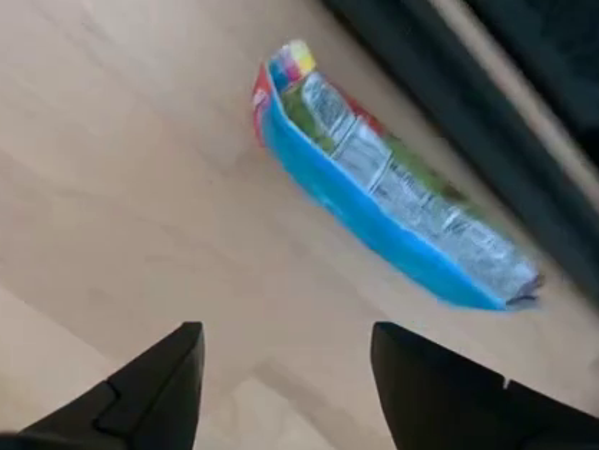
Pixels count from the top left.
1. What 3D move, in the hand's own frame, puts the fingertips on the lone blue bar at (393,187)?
0.041 meters right, 0.023 meters up and 0.063 meters forward
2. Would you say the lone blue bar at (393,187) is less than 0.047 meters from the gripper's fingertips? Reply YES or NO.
NO
